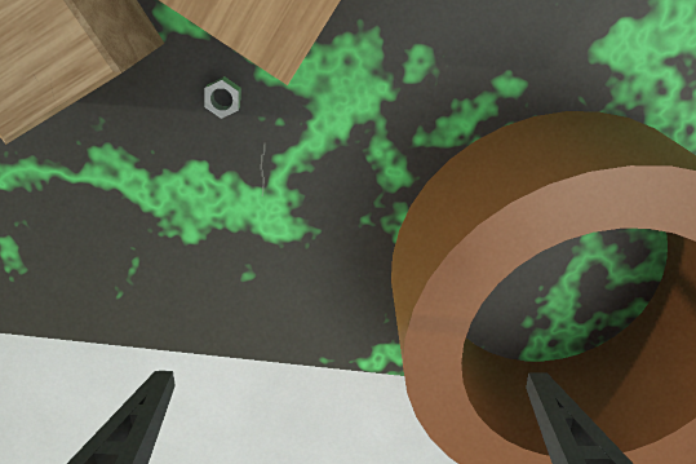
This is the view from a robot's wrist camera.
> Shift needed to aim at the block at (44, 42), excluding any forward motion?
1: right 7cm, down 6cm
2: right 7cm, up 6cm
3: left 7cm, down 6cm
4: left 7cm, up 6cm
4
> Would moving the gripper 18cm in its pointing direction leave it still before the nut at (217, 107)?
1: No
2: Yes
1
> How far should the end effector advance along its axis to be level with the roll of tape at (623, 381)?
1: 3cm
2: 6cm
2
> The nut at (217, 107), left of the hand or right of it?
1: left
2: right
1
> gripper-frame offset to the spot at pixel (248, 419)?
1: right 4cm, up 8cm, forward 8cm
2: left 4cm, down 8cm, forward 8cm
3: left 4cm, up 8cm, forward 8cm
4: right 4cm, down 8cm, forward 8cm
2
> How should I move — left/right, up/down — so the gripper aims at the roll of tape at (623, 381)?
1: right 9cm, down 5cm
2: left 9cm, down 5cm
3: left 9cm, up 5cm
4: right 9cm, up 5cm
1
> Test item: indicate whether the spot at pixel (85, 268) is located left or right of the gripper.
1: left
2: right
1
> Looking at the image, does the spot at pixel (138, 129) sit to the right of the end effector?
1: No
2: Yes
1
